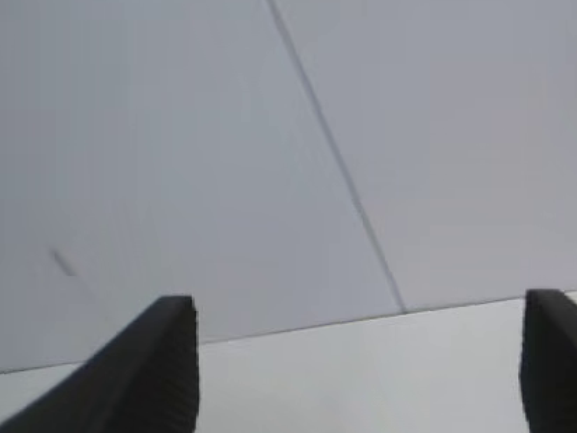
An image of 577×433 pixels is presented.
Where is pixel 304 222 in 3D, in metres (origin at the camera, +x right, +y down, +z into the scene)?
(0.015, 0.005, 0.686)

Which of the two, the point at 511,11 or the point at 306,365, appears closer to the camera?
the point at 511,11

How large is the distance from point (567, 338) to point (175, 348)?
0.06 meters

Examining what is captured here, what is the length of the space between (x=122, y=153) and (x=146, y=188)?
4.3cm

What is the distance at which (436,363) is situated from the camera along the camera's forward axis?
740mm

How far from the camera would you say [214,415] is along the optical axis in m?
0.79

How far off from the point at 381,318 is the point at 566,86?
0.35 meters

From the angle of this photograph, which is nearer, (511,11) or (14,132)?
(511,11)

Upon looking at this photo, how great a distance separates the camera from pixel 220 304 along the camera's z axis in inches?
30.62

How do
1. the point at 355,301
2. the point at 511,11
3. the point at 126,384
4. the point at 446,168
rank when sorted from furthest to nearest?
the point at 355,301
the point at 446,168
the point at 511,11
the point at 126,384

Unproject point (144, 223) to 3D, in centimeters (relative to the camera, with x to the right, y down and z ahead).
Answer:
(-13.8, 0.6, 71.2)

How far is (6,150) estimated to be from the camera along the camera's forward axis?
0.67 m

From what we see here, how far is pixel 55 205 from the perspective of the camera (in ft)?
2.33

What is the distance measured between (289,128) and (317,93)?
1.76 inches

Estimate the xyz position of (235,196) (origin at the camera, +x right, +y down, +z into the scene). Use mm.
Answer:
(-49, -19, 675)

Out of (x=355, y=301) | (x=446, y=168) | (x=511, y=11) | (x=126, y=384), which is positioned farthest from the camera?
(x=355, y=301)

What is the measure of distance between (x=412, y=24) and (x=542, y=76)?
0.372 feet

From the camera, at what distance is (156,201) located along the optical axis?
69.1 centimetres

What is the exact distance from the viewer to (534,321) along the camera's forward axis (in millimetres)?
112

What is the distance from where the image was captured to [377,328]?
31.50 inches

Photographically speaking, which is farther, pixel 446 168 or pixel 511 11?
pixel 446 168

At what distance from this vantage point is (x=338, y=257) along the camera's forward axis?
71.1cm

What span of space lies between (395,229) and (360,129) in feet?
0.39
